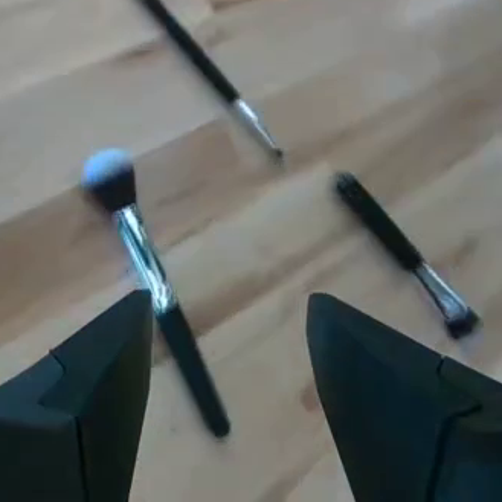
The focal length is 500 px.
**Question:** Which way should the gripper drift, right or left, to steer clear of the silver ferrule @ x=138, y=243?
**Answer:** right

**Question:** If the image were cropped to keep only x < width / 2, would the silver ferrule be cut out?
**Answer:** no

